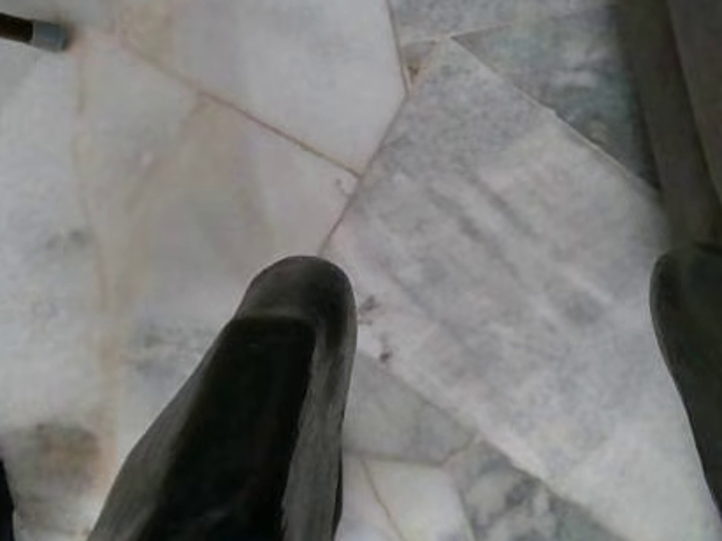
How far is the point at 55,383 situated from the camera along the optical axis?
25.47 inches

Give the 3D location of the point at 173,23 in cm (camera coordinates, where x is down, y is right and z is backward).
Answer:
(-23.2, -17.5, -66.9)

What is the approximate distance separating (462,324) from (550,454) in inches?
5.75

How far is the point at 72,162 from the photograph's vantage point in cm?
66.0

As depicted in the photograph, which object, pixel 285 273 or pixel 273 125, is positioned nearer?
pixel 285 273

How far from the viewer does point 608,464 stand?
654 millimetres

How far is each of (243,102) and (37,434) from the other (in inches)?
13.76

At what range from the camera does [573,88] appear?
66.9 centimetres

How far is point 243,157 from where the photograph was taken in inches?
26.11

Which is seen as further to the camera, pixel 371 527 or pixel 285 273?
pixel 371 527

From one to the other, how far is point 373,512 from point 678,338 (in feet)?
1.956

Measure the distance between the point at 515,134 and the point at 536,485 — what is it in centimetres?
33.0

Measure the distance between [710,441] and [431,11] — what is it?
645mm

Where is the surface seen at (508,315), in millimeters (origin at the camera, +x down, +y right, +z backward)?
(42, 139, -658)

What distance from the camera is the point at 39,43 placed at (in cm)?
64.2

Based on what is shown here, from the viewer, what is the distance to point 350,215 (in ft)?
2.172

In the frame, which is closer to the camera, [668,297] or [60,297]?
[668,297]

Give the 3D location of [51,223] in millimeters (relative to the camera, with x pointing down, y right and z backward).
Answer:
(-42, -279, -656)

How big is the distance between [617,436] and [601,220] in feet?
0.670

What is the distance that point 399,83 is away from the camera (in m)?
0.668

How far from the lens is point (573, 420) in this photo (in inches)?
25.79
